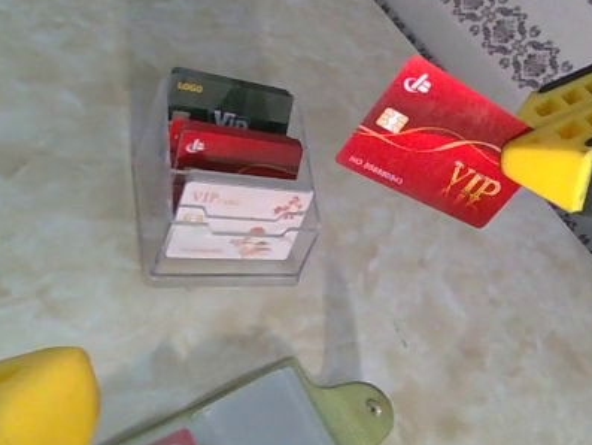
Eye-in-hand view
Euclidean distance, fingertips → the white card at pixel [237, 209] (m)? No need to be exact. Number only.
0.30

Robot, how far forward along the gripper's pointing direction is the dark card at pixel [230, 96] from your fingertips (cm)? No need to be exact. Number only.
30

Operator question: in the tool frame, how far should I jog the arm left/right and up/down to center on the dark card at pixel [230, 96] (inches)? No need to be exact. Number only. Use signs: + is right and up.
(-4, -2)

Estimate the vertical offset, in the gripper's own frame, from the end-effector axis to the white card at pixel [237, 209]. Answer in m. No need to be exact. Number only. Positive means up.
-0.12

